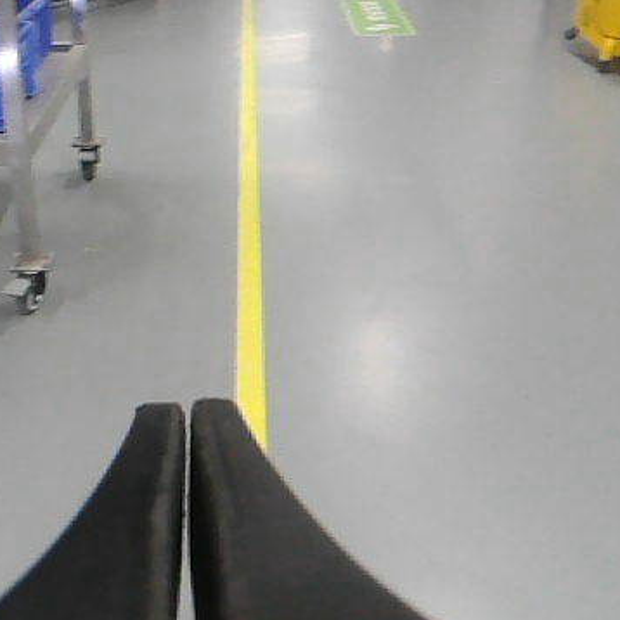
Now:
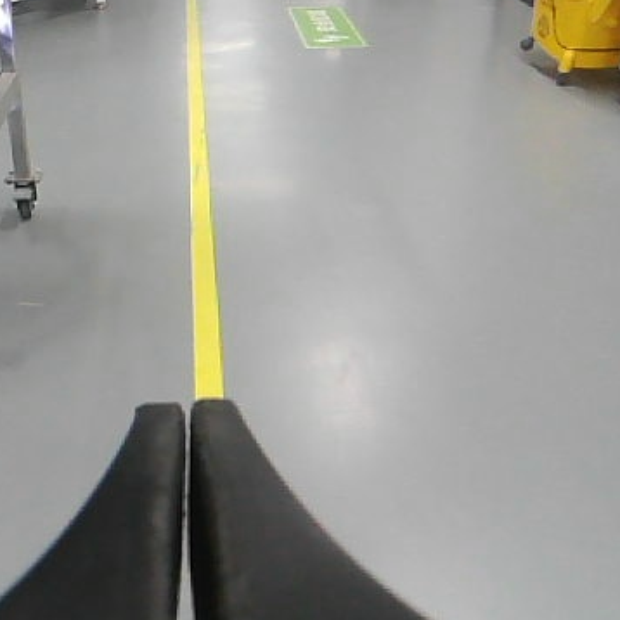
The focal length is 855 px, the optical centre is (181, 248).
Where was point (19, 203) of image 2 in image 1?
[84, 164]
